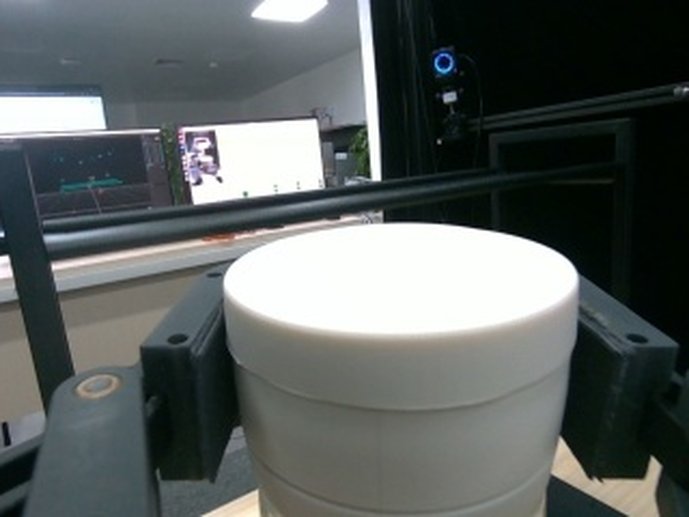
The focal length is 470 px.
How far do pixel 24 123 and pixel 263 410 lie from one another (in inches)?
171.30

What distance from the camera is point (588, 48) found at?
1015 mm

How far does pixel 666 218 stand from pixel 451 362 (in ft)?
3.64

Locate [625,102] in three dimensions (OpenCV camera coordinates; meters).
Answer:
(0.584, -0.324, 0.961)

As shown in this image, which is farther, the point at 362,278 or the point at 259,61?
the point at 259,61

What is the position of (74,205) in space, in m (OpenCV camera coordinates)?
(-0.943, -0.184, 1.630)

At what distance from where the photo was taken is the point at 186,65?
16.303ft

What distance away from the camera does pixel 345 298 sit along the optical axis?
7.2 cm

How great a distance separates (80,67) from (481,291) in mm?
5571

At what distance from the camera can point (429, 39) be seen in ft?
4.16

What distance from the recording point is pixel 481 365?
0.06 metres

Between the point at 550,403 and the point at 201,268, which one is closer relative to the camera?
the point at 550,403

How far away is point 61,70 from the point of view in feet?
14.73

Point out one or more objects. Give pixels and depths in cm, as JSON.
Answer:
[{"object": "jar", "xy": [399, 356], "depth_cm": 6.1}]

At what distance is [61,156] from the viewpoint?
161.8 cm

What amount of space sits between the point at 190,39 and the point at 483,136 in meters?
4.04

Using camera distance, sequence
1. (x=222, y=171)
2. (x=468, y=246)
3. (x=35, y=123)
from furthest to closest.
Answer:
(x=35, y=123) > (x=222, y=171) > (x=468, y=246)

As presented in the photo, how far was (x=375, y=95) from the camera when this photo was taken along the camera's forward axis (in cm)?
129.4
